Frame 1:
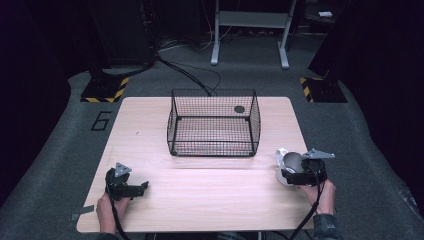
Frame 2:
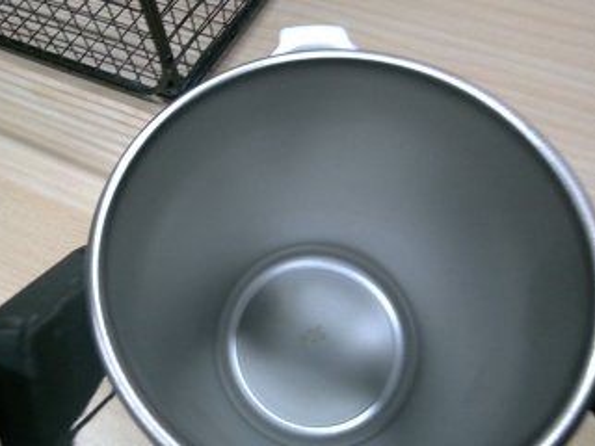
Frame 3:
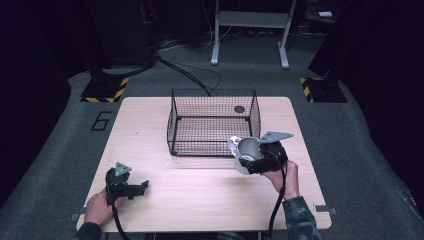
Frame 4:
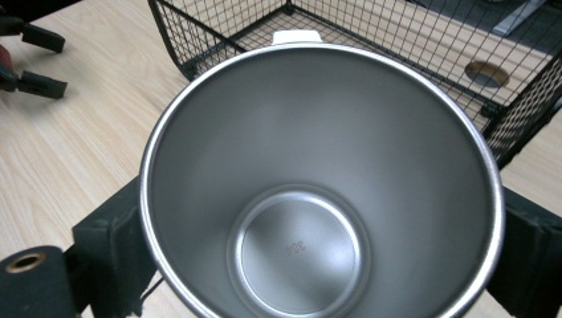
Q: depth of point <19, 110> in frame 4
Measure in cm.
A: 33.5 cm
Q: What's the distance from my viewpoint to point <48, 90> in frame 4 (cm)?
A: 32.3 cm
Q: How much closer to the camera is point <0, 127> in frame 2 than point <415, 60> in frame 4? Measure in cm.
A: 15.4 cm
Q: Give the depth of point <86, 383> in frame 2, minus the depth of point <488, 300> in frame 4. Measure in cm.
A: -14.3 cm
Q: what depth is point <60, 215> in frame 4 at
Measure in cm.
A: 26.0 cm
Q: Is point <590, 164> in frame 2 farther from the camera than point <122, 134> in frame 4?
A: no
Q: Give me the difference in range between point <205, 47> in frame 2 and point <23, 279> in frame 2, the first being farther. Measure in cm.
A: 6.3 cm
